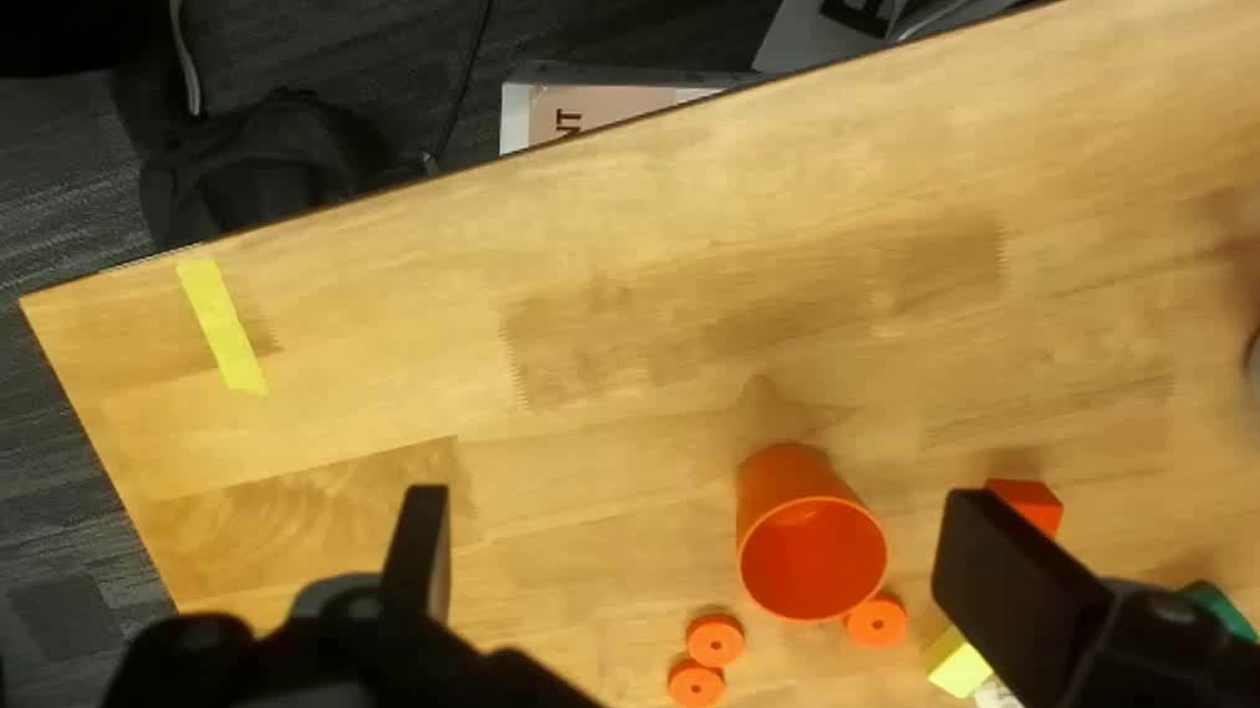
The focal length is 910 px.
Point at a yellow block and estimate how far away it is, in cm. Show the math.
Location: (957, 677)
Edge pixels: (933, 643), (975, 688)
Size in the image = √((975 - 933)² + (688 - 643)²) = 62 px
Physical size ≈ 3.7 cm
Distance = focal length × physical size / size in the image = 910 × 3.7 / 62 = 54.3 cm
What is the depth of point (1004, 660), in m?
0.139
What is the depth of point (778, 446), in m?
0.539
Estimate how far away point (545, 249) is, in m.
0.509
